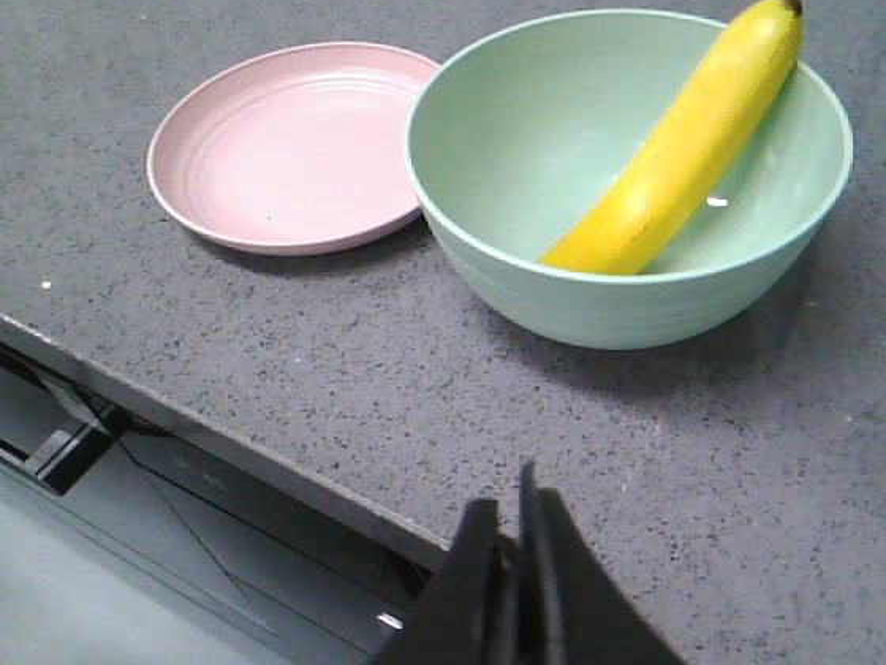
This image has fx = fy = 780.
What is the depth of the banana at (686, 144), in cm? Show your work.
Physical size ≈ 3.9 cm
Opposite edges: (659, 122), (722, 173)
Size in pixels = √((722 − 659)² + (173 − 122)²) = 81 px
Distance from the camera = focal length × physical size ÷ size in pixels = 780 × 3.9 ÷ 81 = 37.6 cm
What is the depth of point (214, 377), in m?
0.391
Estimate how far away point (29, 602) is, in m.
1.225
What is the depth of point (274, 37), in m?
0.595
